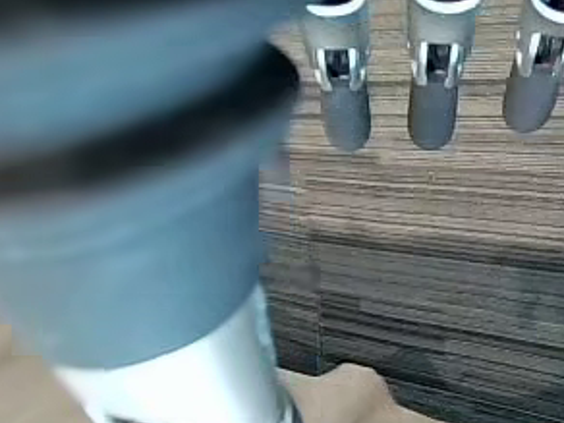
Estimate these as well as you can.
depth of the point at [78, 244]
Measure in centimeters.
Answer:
Around 7.8 cm.
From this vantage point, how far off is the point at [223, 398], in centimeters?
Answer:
Depth: 15.1 cm.
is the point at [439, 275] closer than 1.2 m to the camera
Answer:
Yep.
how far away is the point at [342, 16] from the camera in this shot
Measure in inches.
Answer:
I'd estimate 5.6 in.
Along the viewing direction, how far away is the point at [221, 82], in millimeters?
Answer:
It's roughly 71 mm from the lens.
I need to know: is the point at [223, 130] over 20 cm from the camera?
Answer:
Nope.
